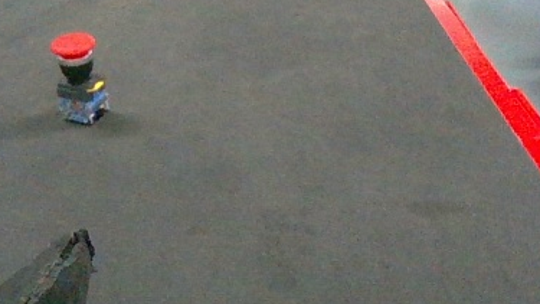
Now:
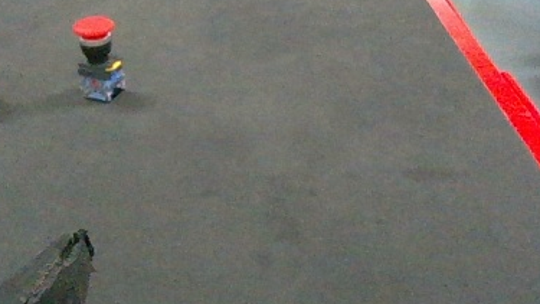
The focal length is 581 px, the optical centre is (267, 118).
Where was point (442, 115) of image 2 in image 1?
[450, 139]
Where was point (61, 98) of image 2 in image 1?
[39, 121]
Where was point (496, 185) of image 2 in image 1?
[510, 220]
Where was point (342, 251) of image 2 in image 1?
[342, 301]
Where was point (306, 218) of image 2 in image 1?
[302, 261]
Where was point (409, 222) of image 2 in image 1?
[416, 265]
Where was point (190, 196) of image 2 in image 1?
[176, 235]
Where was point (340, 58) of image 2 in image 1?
[339, 73]
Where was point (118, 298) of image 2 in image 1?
out of view
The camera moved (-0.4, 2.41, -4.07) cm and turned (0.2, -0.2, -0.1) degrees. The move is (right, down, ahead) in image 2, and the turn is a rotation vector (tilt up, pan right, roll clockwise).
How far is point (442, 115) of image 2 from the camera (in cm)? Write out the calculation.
In image 1: (450, 139)
Lens distortion: small
Corrected for the turn = (450, 139) rotated by (-0.2, 0.2, 0.1) degrees = (452, 141)
Shift in y = 141 − 115 = 26 px
Pixels from centre = 141 − 118 = 23 px
Depth = (focal length × move down − pixels from centre × move ahead) ÷ shift = (581 × 2.41 − 23 × (-4.07)) ÷ 26 = (1400.21 − (-93.61)) ÷ 26 = 1493.82 ÷ 26 = 57.5 cm
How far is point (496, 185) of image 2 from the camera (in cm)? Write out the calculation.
In image 1: (510, 220)
Lens distortion: small
Corrected for the turn = (510, 220) rotated by (-0.2, 0.2, 0.1) degrees = (512, 223)
Shift in y = 223 − 185 = 38 px
Pixels from centre = 223 − 118 = 105 px
Depth = (focal length × move down − pixels from centre × move ahead) ÷ shift = (581 × 2.41 − 105 × (-4.07)) ÷ 38 = (1400.21 − (-427.35)) ÷ 38 = 1827.56 ÷ 38 = 48.1 cm
